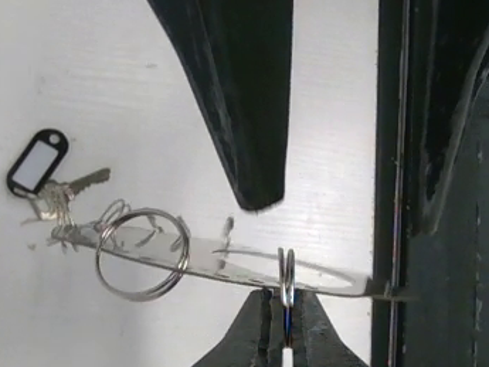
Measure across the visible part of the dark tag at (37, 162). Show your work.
Actual size ~ 4.9 cm
Opposite edges: (15, 196), (58, 131)
Apparent size = sqrt((58 - 15)**2 + (196 - 131)**2) = 78 px
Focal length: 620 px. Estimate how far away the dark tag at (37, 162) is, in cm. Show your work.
Depth = focal length * actual size / apparent size = 620 * 4.9 / 78 = 38.9 cm
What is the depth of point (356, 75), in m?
0.464
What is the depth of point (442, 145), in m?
0.100
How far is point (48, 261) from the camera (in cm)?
38.0
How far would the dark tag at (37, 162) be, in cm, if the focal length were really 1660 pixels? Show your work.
Depth = focal length * actual size / apparent size = 1660 * 4.9 / 78 = 104.3 cm
